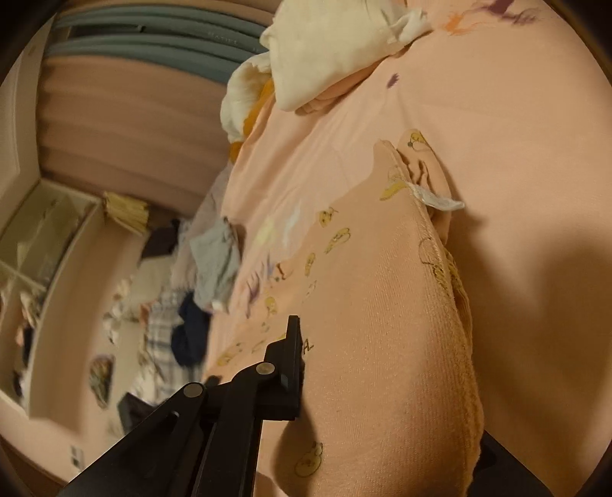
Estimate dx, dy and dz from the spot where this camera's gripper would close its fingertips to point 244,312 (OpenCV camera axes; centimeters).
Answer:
(-12.6, 6.6, 33.0)

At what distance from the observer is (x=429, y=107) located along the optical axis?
0.497 feet

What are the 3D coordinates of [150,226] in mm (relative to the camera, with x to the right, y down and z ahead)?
(-1161, -264, 1469)

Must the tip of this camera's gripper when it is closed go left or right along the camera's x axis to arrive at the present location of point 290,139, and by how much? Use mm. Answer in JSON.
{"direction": "left", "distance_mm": 32}

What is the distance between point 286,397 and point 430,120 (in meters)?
0.214

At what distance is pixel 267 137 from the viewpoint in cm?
47.1

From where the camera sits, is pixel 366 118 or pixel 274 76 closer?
pixel 366 118

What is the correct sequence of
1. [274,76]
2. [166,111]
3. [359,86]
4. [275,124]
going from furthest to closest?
[166,111] > [275,124] > [274,76] > [359,86]

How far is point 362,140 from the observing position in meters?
0.239

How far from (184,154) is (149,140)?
0.855ft

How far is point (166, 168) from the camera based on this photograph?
4.016 feet

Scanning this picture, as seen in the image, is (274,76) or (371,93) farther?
(274,76)

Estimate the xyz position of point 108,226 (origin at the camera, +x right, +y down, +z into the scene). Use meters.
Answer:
(-1.502, -0.271, 1.308)

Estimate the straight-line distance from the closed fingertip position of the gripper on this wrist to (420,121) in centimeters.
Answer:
18.9

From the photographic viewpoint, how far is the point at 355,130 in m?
0.257

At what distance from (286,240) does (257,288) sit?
0.403 feet

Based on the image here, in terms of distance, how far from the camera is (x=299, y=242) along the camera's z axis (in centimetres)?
32.1

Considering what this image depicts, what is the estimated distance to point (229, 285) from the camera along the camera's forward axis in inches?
24.05

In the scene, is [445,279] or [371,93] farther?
[371,93]

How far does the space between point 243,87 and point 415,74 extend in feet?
1.775

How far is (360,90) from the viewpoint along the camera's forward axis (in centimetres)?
26.6

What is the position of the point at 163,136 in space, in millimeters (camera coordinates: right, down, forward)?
(-843, -739, 1057)

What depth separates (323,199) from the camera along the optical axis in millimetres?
290

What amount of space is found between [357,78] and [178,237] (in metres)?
1.307

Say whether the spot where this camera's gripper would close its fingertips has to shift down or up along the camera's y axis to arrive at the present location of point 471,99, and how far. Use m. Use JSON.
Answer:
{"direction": "up", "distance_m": 0.159}

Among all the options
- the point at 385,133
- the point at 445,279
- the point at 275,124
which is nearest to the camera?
the point at 445,279
